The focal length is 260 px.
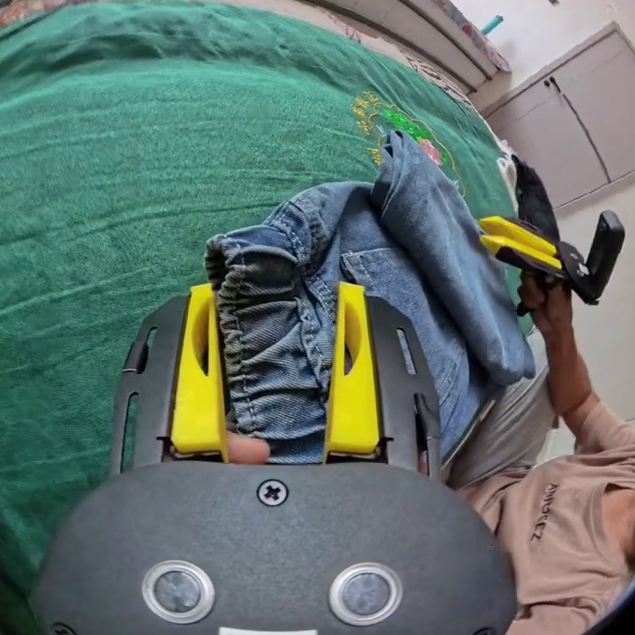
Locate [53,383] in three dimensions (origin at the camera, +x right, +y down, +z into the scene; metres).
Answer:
(-0.214, 0.063, 0.143)

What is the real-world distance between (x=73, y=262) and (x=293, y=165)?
0.911ft

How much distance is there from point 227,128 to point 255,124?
4.4cm

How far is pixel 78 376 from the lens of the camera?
0.16 m

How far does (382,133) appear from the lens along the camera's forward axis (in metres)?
0.45

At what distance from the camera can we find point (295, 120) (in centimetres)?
32.5

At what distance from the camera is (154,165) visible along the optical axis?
0.21 meters

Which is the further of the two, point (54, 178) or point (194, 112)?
point (194, 112)

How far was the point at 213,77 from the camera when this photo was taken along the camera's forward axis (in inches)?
10.63

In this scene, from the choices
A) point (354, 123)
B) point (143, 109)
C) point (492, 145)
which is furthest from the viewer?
point (492, 145)

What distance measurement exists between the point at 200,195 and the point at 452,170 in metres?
0.65

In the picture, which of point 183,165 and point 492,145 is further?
point 492,145

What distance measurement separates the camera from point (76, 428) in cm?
14.8

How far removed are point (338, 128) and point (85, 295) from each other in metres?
0.44

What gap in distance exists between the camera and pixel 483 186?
2.343 ft

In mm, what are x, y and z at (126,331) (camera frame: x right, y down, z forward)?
(-159, 15, 183)

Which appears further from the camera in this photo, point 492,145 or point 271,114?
point 492,145

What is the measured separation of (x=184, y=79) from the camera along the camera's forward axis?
0.24 m

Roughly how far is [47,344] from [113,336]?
0.06 meters

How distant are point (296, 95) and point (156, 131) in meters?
0.26

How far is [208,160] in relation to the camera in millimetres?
244

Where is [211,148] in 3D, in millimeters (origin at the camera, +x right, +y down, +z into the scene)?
(-119, -197, 248)

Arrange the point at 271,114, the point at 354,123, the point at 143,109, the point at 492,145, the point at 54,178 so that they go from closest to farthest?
1. the point at 54,178
2. the point at 143,109
3. the point at 271,114
4. the point at 354,123
5. the point at 492,145
